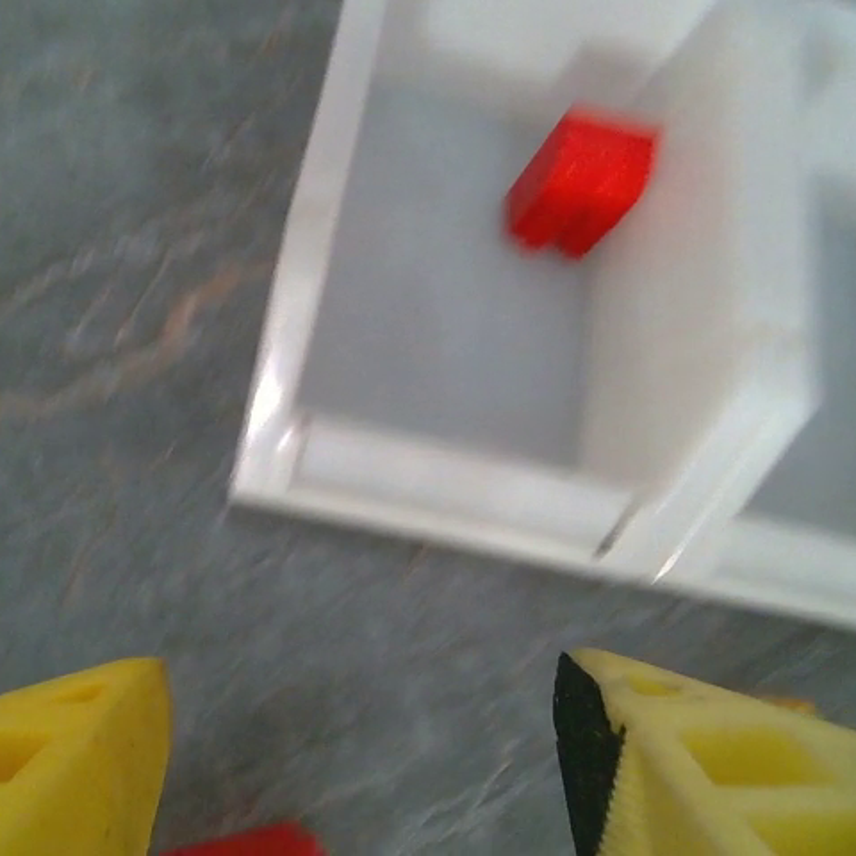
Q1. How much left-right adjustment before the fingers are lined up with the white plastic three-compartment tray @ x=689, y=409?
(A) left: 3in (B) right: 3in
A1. (B) right: 3in

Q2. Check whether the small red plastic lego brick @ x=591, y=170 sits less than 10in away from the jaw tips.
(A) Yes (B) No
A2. (A) Yes

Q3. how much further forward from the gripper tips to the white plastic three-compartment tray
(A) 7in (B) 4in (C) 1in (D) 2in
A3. (B) 4in

